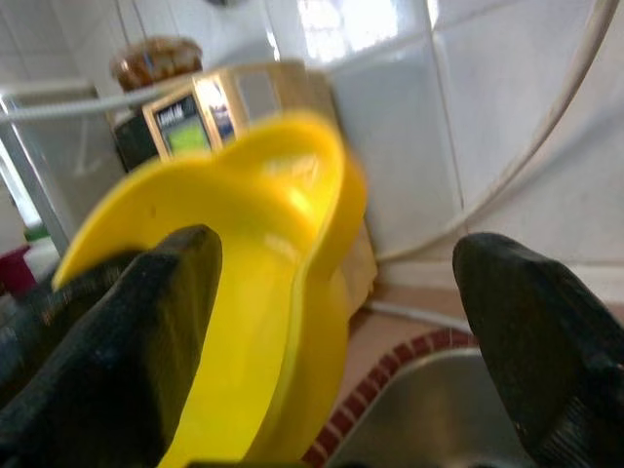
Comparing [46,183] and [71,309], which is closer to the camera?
[71,309]

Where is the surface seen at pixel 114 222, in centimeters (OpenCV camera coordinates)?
(-7.3, -0.3, 14.4)

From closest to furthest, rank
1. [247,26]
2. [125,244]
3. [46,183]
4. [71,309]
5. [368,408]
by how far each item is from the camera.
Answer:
[71,309] < [125,244] < [368,408] < [46,183] < [247,26]

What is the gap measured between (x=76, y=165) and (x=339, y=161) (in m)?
0.446

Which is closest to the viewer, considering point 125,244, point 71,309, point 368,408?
point 71,309

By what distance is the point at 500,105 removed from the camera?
0.347m

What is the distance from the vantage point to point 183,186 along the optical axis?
0.468 feet

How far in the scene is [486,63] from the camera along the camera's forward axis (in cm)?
34.4

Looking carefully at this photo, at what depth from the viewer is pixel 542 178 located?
34.4 centimetres

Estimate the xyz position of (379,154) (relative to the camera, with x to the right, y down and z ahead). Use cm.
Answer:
(7.8, -8.5, 44.1)

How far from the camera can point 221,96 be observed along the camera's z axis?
32.7 centimetres

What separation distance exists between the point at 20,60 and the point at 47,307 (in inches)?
33.76

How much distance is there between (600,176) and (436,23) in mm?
197

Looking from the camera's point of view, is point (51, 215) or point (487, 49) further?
point (51, 215)

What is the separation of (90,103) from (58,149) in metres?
0.064

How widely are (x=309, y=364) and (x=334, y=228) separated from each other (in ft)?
0.106

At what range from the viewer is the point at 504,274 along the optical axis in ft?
0.254

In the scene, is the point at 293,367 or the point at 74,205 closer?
the point at 293,367

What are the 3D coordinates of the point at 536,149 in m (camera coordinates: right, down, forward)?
(0.183, -0.065, 0.312)

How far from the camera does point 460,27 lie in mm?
348

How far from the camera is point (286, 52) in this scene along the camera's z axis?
0.475 m

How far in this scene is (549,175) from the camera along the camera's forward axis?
339mm

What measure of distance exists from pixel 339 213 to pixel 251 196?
5.2 centimetres
